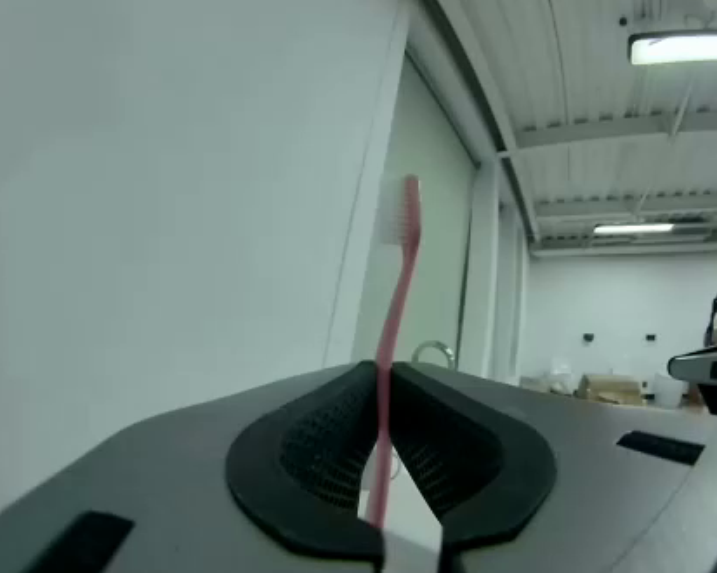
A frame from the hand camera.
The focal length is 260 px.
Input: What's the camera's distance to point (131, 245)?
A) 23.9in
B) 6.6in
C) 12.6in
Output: C
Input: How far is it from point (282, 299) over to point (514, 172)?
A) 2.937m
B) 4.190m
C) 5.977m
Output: A
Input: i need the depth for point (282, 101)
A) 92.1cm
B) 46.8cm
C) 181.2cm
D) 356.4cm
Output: B
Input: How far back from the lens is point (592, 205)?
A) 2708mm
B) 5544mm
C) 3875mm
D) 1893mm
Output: A
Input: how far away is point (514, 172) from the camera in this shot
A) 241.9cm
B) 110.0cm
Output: A
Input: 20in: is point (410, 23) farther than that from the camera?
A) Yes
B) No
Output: A
